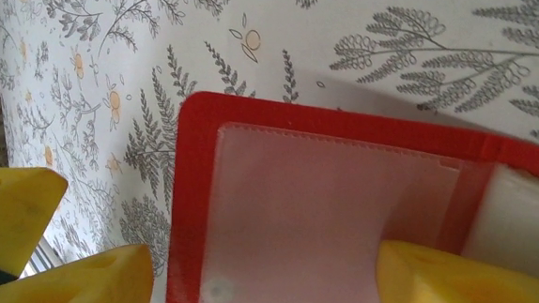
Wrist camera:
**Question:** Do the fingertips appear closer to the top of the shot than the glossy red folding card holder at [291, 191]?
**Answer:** no

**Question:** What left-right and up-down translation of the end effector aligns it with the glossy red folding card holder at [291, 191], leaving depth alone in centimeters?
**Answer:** right by 0.6, up by 1.9

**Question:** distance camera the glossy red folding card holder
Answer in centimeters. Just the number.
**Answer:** 8.8

